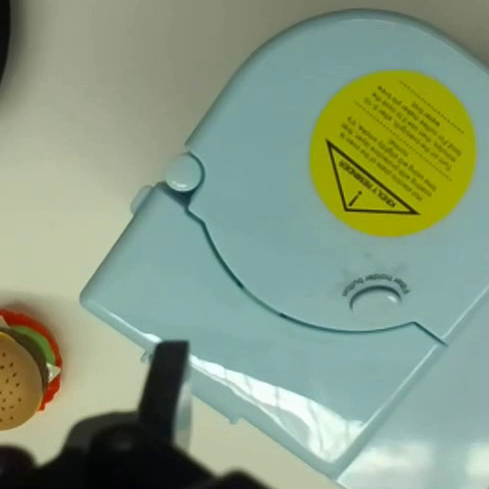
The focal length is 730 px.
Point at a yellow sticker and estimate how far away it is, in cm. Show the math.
Location: (393, 137)
Endpoints: (310, 153), (475, 153)
Apparent size = 475 - 310 = 165 px
True size ~ 6.5 cm
Depth = focal length * true size / apparent size = 730 * 6.5 / 165 = 28.8 cm
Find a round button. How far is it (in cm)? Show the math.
Location: (375, 301)
Endpoints: (351, 301), (400, 301)
Apparent size = 400 - 351 = 49 px
True size ~ 2.0 cm
Depth = focal length * true size / apparent size = 730 * 2.0 / 49 = 29.8 cm
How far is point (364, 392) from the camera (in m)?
0.317
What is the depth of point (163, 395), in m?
0.132
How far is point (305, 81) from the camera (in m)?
0.290
